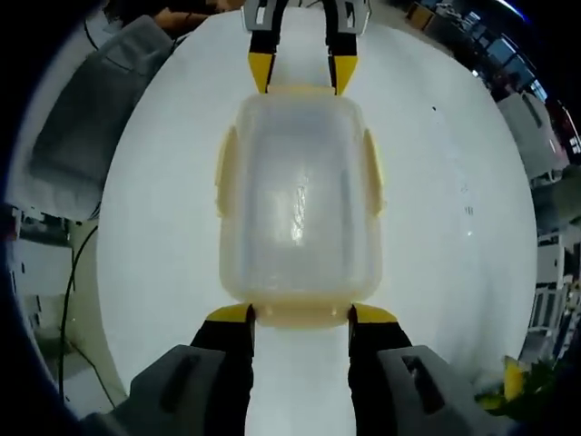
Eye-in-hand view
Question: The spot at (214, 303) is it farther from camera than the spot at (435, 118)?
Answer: nope

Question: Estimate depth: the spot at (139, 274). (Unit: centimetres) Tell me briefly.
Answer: 17.4 cm, roughly.

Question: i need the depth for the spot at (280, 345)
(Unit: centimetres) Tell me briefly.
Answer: Estimated at 17.7 cm.

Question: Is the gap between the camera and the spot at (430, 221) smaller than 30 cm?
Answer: yep

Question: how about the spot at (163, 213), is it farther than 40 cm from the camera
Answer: nope

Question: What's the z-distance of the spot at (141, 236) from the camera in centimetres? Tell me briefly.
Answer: Estimated at 18.3 cm.

